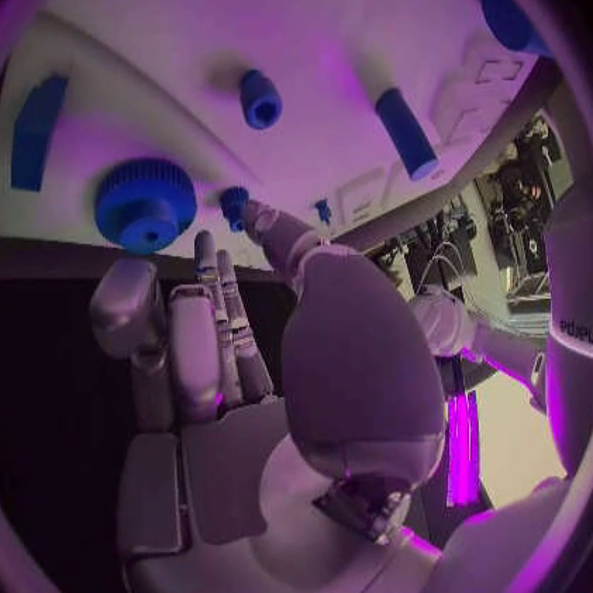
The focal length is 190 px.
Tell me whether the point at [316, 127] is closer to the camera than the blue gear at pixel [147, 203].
No.
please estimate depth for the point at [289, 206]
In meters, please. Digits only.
0.183
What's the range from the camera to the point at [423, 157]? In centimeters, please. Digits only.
7.2
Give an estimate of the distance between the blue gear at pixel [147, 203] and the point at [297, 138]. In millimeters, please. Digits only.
90
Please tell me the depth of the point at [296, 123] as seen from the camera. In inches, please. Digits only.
3.4
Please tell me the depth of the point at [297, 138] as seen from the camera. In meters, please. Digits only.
0.100
